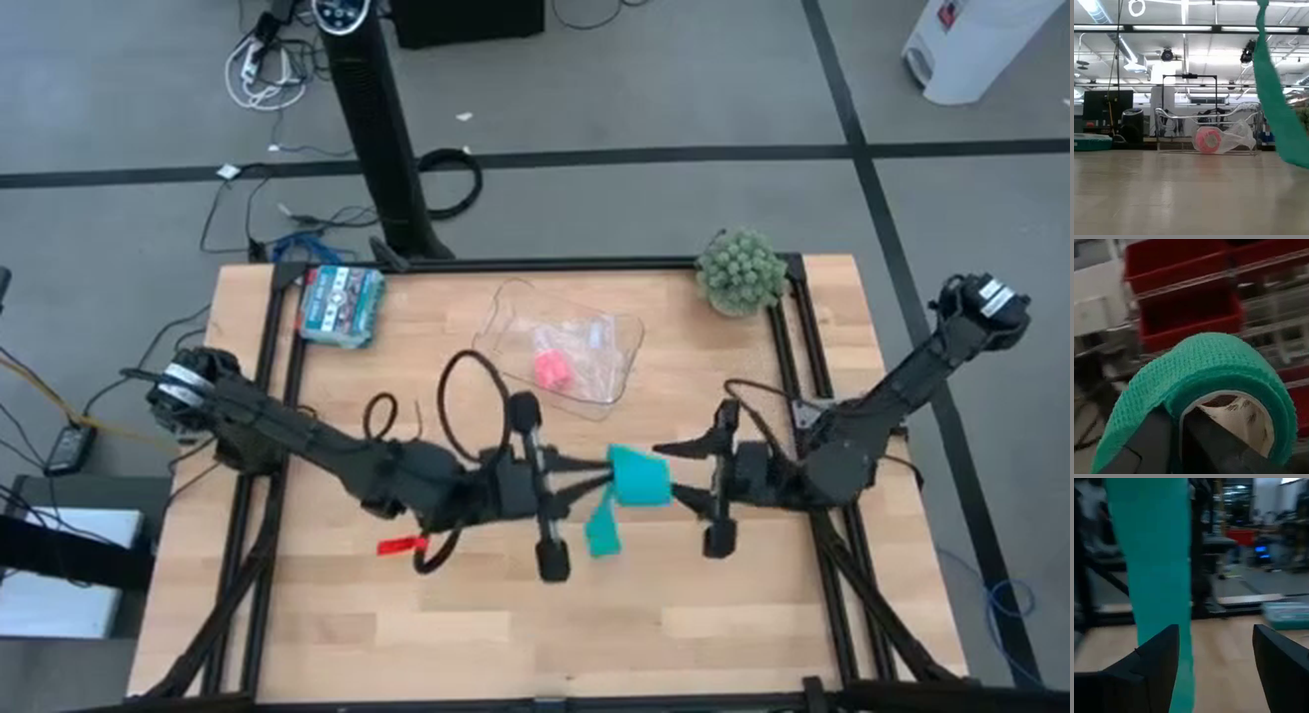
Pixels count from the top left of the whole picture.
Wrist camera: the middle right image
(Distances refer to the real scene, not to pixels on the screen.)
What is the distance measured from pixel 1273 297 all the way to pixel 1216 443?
7.190ft

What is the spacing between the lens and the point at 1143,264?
6.225 feet

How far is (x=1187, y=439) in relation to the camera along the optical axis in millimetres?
94

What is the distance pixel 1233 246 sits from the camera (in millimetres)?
1799

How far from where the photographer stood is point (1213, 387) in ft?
0.340

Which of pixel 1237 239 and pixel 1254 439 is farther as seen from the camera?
pixel 1237 239

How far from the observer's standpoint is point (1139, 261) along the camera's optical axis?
6.287 feet

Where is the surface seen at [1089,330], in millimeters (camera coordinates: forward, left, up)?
(4851, 1548, 403)

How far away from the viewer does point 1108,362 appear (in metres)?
0.491

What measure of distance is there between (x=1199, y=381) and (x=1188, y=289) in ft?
5.709

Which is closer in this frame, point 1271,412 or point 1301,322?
point 1271,412

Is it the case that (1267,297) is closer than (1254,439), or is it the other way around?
(1254,439)

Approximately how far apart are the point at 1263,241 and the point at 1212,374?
1.777m

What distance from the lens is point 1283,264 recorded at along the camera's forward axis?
1803 millimetres

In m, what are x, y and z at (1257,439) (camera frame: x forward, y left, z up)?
(0.115, -0.022, -0.029)

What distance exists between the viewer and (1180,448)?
0.327 ft

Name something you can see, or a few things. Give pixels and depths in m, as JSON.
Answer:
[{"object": "roll", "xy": [1211, 377], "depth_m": 0.102}]

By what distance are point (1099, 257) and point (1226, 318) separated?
12.678 feet
